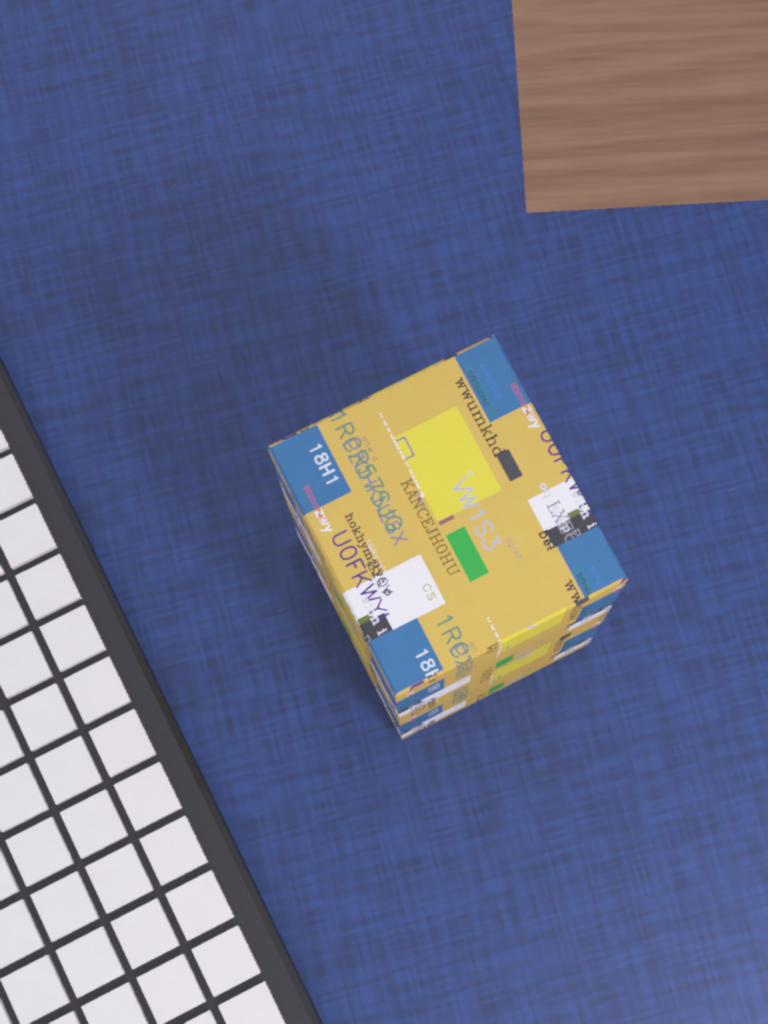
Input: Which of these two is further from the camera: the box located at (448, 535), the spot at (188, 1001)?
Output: The spot at (188, 1001) is farther.
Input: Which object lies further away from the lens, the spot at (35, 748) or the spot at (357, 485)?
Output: The spot at (35, 748), I'd say.
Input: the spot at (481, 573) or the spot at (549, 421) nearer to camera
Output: The spot at (481, 573), I think.
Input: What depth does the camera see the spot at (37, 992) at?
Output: It's 56.0cm away.
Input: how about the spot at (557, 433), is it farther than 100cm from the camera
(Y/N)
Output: N
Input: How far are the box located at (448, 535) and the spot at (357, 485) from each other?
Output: The distance is about 2.8cm.
